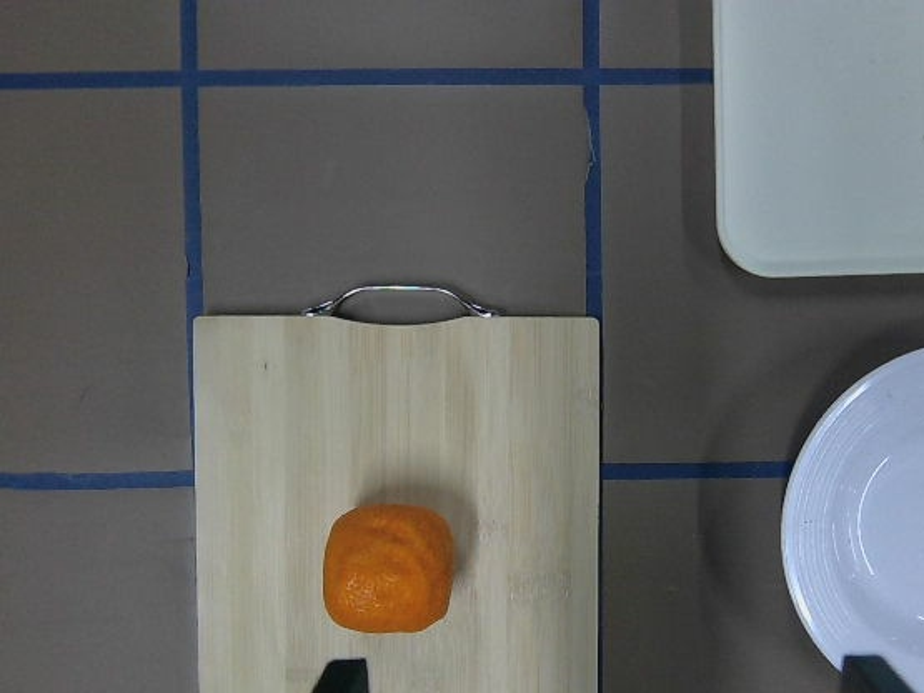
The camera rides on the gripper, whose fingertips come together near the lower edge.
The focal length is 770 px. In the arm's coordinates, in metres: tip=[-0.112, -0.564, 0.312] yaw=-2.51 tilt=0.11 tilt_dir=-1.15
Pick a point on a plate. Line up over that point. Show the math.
Plate: pixel (923, 523)
Going straight down, the gripper lands at: (551, 492)
Gap right in the picture ≈ 0.228 m
Gap up in the picture ≈ -0.025 m
Picture right, in the arm's axes = (cos(yaw), sin(yaw)) = (cos(-2.51), sin(-2.51)) = (-0.807, -0.590)
Picture up, in the arm's axes = (-sin(yaw), cos(yaw)) = (0.590, -0.807)
Move = gap right × picture right + gap up × picture up = 0.228 × (-0.807, -0.590) + (-0.025) × (0.590, -0.807) = (-0.199, -0.114) m
Target = tip + move = (-0.112, -0.564) + (-0.199, -0.114) = (-0.311, -0.678) m
Distance to move = √((-0.199)² + (-0.114)²) = 0.229 m
Lined up to begin with (within 0.02 m)? 0.229 ≥ 0.02, so no
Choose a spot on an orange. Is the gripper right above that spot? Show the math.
Orange: pixel (390, 553)
Going straight down, the gripper lands at: (551, 492)
Gap right in the picture ≈ -0.087 m
Gap up in the picture ≈ -0.022 m
Picture right, in the arm's axes = (cos(yaw), sin(yaw)) = (cos(-2.51), sin(-2.51)) = (-0.807, -0.590)
Picture up, in the arm's axes = (-sin(yaw), cos(yaw)) = (0.590, -0.807)
Move = gap right × picture right + gap up × picture up = -0.087 × (-0.807, -0.590) + (-0.022) × (0.590, -0.807) = (0.057, 0.069) m
Target = tip + move = (-0.112, -0.564) + (0.057, 0.069) = (-0.055, -0.495) m
Distance to move = √(0.057² + 0.069²) = 0.089 m
Lined up (within 0.02 m)? 0.089 ≥ 0.02, so no
